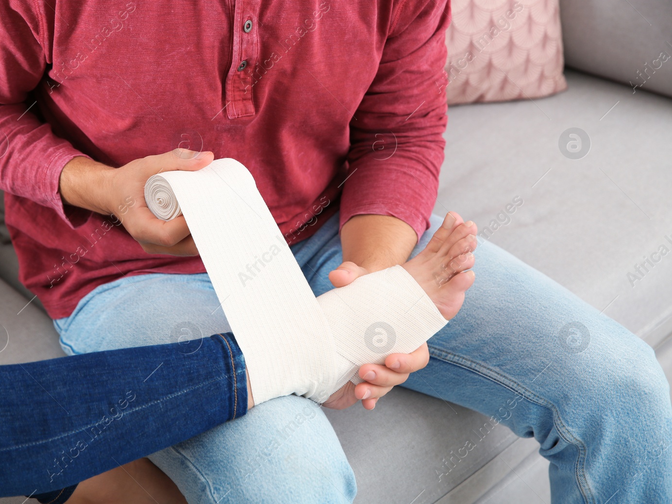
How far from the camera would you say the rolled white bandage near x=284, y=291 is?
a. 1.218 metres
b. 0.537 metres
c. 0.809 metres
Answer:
c
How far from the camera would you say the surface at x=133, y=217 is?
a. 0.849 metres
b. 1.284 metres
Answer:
a
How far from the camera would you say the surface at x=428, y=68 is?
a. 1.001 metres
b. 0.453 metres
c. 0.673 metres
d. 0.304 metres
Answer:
a
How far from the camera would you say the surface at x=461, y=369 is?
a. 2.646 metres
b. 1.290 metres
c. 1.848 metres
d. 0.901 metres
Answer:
d
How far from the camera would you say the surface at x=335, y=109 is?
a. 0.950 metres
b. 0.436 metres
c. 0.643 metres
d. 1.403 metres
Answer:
a
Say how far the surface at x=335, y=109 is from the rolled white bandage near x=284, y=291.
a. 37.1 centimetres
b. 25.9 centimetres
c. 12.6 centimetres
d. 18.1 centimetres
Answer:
b
